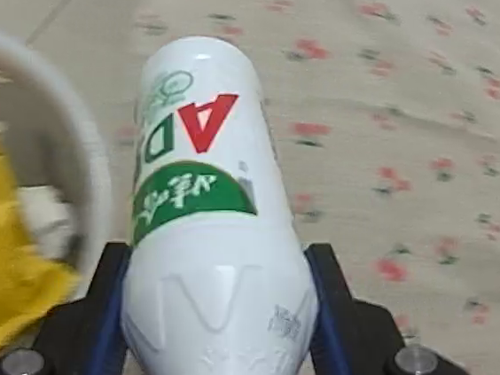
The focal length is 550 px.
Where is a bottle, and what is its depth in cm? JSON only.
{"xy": [221, 296], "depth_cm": 8.5}
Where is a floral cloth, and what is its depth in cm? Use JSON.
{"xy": [492, 60], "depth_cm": 28.2}
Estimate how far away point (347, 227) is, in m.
0.220
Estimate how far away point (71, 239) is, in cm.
28.2
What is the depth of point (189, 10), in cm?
26.6
